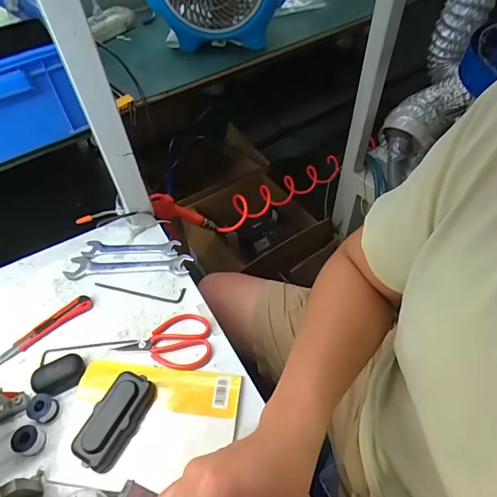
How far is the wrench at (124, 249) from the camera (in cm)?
63.1
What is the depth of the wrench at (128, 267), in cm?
60.6
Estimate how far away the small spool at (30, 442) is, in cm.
45.0
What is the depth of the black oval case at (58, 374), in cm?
49.4
